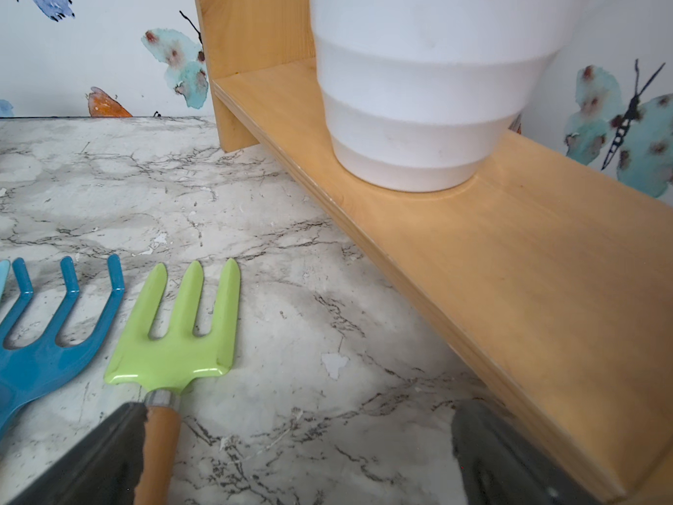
From the tips of the fingers, how far forward along the approach axis is the light green fork located at [181, 341]?
(A) 2cm (B) 19cm (C) 8cm (D) 4cm
C
How far is the light green fork located at [181, 341] displaced sideways from the gripper fingers?
(A) 7cm to the right (B) 7cm to the left
B
